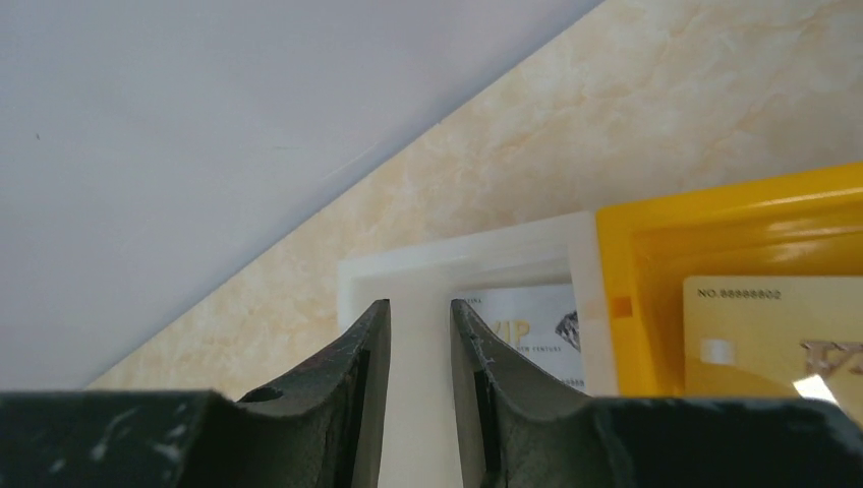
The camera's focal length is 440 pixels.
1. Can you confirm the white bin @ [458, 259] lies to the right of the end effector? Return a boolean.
true
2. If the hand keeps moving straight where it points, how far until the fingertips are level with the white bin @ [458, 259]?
3.3 cm
